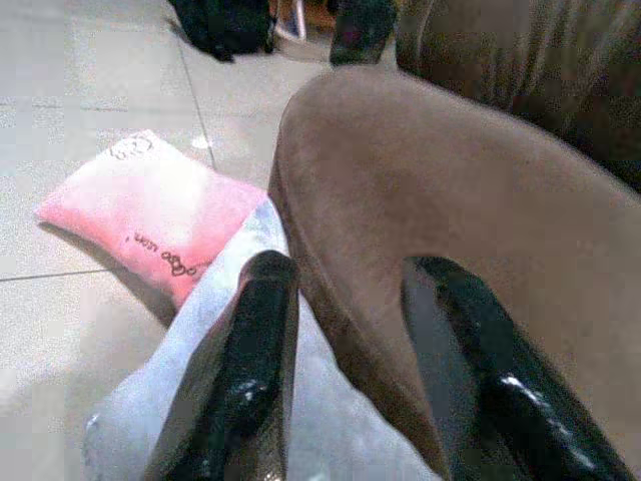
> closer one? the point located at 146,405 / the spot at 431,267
the spot at 431,267
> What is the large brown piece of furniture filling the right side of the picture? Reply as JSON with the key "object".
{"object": "sofa"}
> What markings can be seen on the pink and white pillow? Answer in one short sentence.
It has dark lettering and small outlined designs on it.
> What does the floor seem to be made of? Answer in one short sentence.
The floor seems to be made of shiny, pale tiles.
